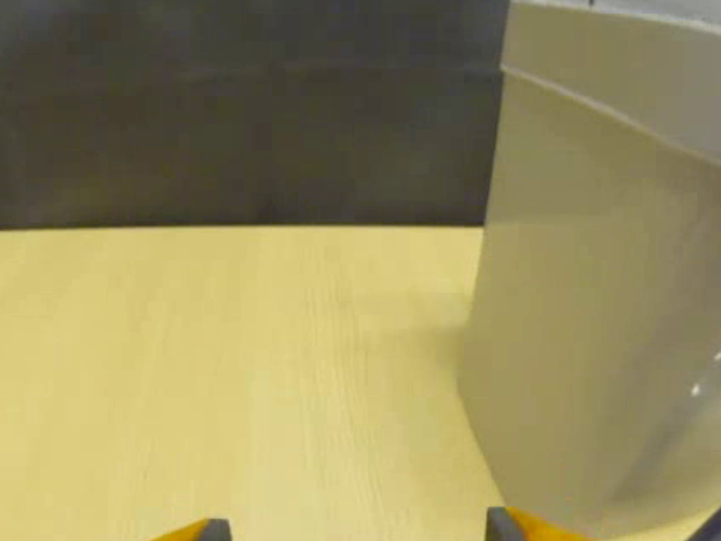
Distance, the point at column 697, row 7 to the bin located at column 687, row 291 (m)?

0.28

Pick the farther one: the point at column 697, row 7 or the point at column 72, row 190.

point at column 72, row 190

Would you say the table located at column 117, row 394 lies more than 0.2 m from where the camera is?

Yep.

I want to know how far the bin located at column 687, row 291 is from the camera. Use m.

0.17

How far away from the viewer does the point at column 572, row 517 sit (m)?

0.23

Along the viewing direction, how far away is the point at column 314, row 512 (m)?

0.28

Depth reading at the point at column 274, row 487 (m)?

0.29

